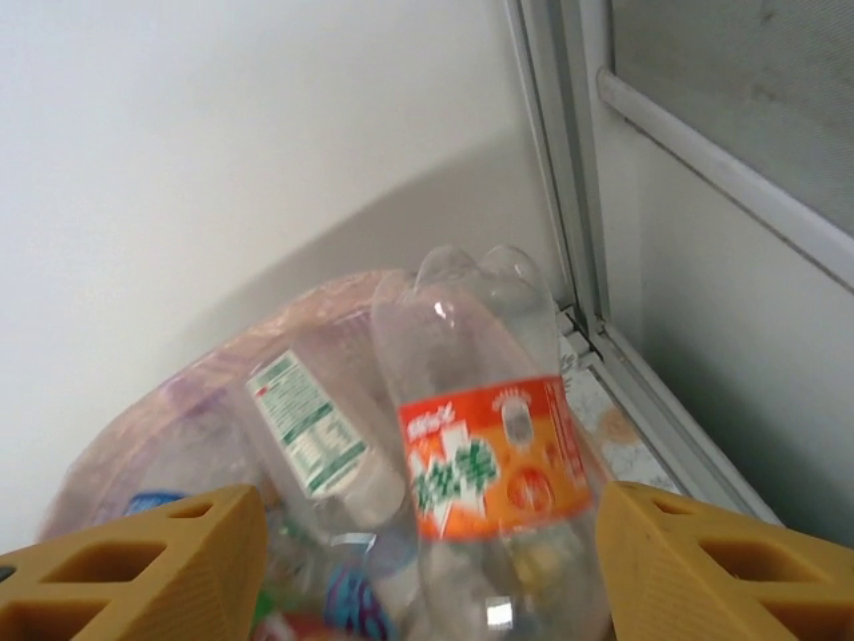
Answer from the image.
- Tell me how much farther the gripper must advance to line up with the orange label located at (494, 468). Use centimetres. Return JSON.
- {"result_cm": 4.9}
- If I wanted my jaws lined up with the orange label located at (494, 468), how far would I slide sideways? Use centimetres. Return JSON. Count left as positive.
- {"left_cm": -1.9}
